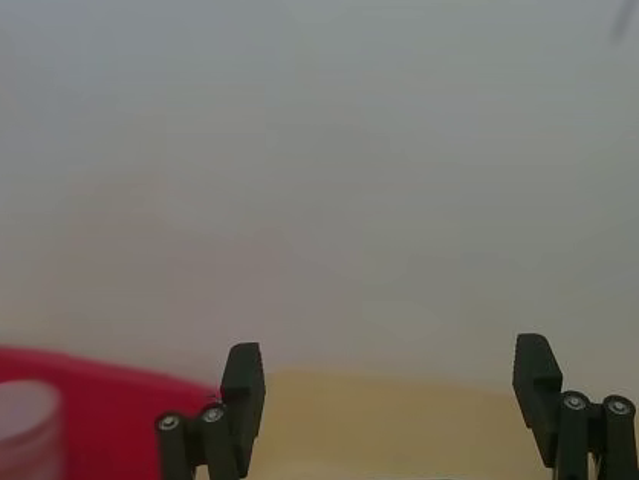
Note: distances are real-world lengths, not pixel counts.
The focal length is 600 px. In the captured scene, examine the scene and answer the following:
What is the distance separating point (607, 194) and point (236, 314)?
0.270 metres

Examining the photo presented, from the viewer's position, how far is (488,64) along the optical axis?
1.161 ft

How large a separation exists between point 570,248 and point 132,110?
30.1cm

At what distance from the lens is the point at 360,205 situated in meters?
0.401

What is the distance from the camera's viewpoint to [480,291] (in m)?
0.407

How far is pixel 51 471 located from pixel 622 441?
30.8 centimetres

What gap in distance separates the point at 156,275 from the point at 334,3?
233mm

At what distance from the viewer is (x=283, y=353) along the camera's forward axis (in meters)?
0.457

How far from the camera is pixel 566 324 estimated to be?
403mm

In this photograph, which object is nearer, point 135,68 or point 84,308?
point 135,68

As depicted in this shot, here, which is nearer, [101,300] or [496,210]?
[496,210]

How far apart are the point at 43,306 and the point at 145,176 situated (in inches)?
6.30

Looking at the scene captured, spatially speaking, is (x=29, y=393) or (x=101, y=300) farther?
(x=101, y=300)

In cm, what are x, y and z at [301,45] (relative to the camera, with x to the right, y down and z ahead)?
(-1.0, -11.9, 36.7)

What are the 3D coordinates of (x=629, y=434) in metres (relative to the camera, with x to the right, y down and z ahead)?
(0.074, 0.047, 0.139)

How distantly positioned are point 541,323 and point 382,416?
126mm

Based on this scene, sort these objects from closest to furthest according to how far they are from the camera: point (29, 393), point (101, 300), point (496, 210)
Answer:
point (29, 393)
point (496, 210)
point (101, 300)

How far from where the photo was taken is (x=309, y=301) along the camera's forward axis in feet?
1.431

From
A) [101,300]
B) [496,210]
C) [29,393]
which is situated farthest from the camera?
[101,300]

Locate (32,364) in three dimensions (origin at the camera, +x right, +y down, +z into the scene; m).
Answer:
(-0.183, 0.080, 0.398)

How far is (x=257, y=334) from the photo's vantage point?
455 mm

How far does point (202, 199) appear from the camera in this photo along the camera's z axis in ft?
1.365

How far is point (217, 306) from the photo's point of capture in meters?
0.453
